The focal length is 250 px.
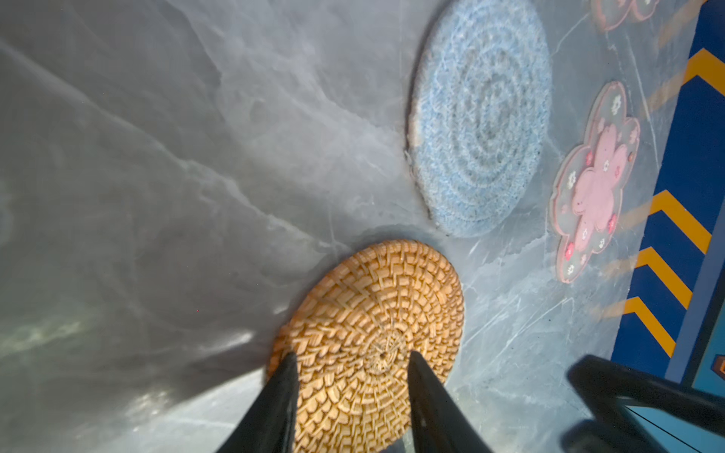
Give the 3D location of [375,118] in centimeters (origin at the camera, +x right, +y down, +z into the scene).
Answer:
(0.9, -3.8, 9.9)

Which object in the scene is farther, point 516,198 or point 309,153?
point 516,198

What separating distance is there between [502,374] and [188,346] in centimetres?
23.1

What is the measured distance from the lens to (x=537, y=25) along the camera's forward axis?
0.127 m

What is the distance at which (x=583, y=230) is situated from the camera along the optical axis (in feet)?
0.740

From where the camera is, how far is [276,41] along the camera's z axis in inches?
3.01

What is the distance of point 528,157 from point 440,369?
0.410 feet

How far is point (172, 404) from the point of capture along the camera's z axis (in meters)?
0.084

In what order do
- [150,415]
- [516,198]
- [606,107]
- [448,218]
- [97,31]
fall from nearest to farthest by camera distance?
[97,31], [150,415], [448,218], [516,198], [606,107]

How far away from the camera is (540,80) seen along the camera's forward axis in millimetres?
139

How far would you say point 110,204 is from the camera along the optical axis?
6.5cm

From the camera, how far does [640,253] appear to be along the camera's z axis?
1.316 ft

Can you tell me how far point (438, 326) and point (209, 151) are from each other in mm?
129

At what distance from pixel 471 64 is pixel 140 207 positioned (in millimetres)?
132

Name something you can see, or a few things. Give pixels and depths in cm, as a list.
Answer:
- pink flower coaster (592,184): 21.5 cm
- blue crochet coaster (480,117): 12.1 cm

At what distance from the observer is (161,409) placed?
3.23 inches

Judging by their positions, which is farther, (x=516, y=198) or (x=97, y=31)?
(x=516, y=198)

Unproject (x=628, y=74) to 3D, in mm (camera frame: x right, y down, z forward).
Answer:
(227, -113, 209)
